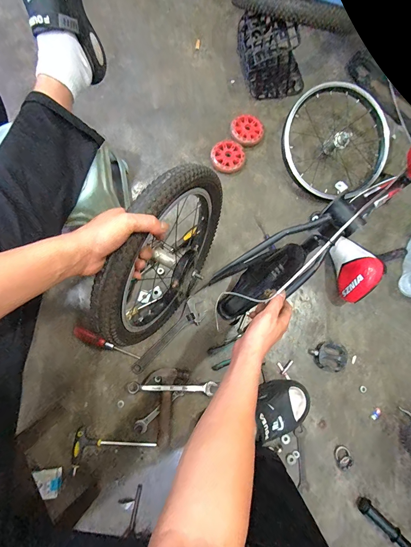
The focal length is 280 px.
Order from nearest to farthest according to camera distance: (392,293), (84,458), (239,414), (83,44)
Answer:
(239,414) → (83,44) → (84,458) → (392,293)

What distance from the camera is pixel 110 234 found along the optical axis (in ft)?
1.164

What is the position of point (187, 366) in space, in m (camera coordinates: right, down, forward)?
(-0.047, 0.240, 0.714)

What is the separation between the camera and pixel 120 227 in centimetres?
35.7

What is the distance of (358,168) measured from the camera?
833 millimetres

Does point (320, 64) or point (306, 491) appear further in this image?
point (320, 64)

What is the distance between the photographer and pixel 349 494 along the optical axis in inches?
26.41

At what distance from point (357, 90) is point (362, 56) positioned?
218mm

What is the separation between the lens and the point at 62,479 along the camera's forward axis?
2.073 feet

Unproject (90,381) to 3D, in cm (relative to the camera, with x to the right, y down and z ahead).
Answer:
(-28.6, 26.9, 69.2)

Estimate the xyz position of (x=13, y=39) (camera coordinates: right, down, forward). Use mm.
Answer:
(-618, -755, 893)

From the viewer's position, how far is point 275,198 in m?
0.824

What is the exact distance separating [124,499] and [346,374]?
0.615 metres

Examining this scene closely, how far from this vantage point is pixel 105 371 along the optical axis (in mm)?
698

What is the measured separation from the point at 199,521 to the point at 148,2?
4.497 ft

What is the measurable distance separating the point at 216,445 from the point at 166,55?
1.100 metres

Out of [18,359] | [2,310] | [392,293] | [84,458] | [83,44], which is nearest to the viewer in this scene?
[2,310]

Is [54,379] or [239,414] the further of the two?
[54,379]

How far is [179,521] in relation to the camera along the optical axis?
27.2 centimetres

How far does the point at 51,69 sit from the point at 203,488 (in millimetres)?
738

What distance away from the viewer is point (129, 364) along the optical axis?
27.68 inches

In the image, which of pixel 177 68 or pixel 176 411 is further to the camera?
pixel 177 68

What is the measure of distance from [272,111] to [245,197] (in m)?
0.308
